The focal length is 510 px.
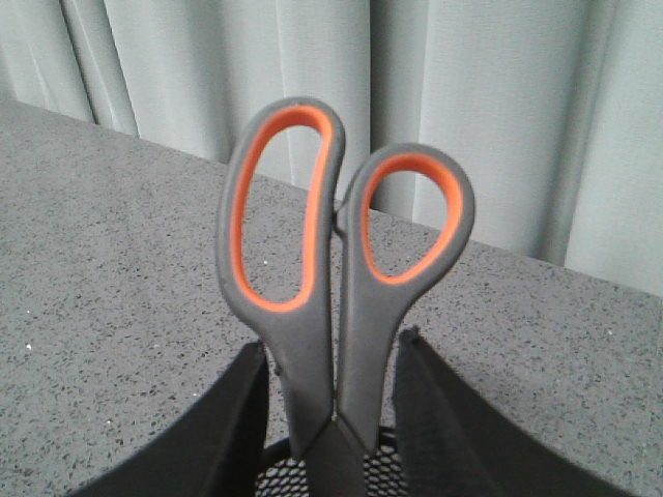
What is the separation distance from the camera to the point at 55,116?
0.575m

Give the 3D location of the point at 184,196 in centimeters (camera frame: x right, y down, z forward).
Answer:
(-12.8, -3.5, 43.1)

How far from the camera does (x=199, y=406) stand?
8.4 centimetres

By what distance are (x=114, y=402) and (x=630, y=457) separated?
25.3 cm

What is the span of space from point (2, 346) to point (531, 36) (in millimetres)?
358

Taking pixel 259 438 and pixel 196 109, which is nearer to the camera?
pixel 259 438

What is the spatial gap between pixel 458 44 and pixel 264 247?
0.190 meters

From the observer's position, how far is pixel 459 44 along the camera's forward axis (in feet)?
1.039

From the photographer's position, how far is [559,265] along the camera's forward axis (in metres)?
0.375

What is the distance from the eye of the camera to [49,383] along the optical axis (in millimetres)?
272

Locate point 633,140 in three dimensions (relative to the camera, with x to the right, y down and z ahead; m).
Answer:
(0.178, -0.058, 0.306)

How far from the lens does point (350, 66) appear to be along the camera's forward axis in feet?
1.209

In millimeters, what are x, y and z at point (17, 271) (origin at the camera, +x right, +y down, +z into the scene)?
(-216, 23, 348)

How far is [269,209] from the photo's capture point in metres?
0.415

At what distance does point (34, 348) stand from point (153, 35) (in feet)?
0.905

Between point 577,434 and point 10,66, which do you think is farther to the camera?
point 10,66

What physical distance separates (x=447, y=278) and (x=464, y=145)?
3.65 inches

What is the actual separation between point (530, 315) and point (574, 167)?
0.108 metres

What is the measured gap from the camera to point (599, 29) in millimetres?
308

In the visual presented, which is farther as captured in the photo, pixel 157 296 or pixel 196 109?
pixel 196 109

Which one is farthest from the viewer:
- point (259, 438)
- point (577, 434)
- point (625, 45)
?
point (625, 45)

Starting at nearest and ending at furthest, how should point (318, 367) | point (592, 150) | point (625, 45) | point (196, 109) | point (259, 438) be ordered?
point (259, 438) < point (318, 367) < point (625, 45) < point (592, 150) < point (196, 109)

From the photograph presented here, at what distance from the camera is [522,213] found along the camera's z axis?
36.8 cm
